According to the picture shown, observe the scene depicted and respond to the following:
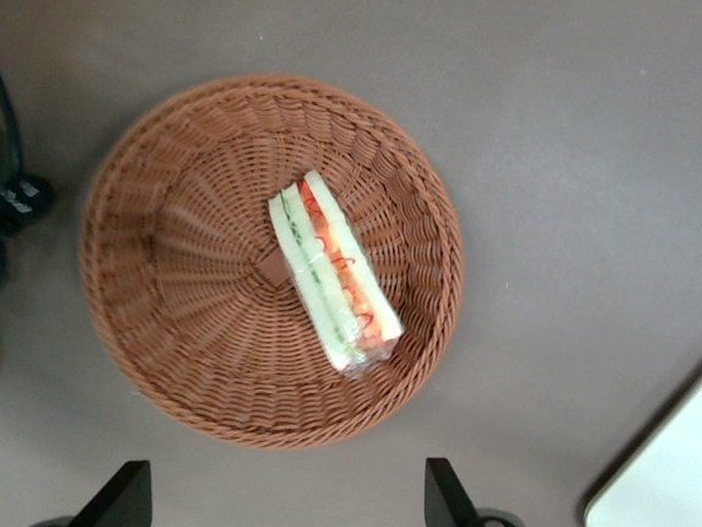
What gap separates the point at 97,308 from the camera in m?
0.368

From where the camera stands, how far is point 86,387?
44.5 centimetres

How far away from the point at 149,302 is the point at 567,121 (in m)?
0.375

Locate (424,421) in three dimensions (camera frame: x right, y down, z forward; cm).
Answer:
(6.9, 15.0, 44.5)

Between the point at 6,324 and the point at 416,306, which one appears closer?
the point at 416,306

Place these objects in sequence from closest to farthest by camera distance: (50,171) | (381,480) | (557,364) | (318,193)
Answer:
1. (318,193)
2. (50,171)
3. (557,364)
4. (381,480)

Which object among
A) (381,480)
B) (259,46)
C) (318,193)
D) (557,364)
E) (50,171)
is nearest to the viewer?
(318,193)

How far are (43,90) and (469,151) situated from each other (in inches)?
13.61

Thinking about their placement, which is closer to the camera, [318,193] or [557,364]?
[318,193]

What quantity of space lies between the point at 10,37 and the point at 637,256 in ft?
1.768

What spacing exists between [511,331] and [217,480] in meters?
0.318

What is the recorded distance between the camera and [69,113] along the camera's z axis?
38.8 cm

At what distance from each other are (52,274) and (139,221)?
0.110 metres

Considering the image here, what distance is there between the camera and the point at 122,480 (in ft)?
0.406

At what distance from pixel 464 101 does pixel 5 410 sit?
506 millimetres

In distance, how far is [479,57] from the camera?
37.2 cm

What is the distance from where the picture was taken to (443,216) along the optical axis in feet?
1.132

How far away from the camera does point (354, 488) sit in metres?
0.463

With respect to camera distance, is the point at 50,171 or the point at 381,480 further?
the point at 381,480

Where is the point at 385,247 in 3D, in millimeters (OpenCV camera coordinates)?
(29, -13, 388)

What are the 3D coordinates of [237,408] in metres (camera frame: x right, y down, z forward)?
(-0.097, 0.124, 0.404)

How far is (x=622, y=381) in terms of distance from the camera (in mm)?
431

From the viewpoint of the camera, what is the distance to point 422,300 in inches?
14.97
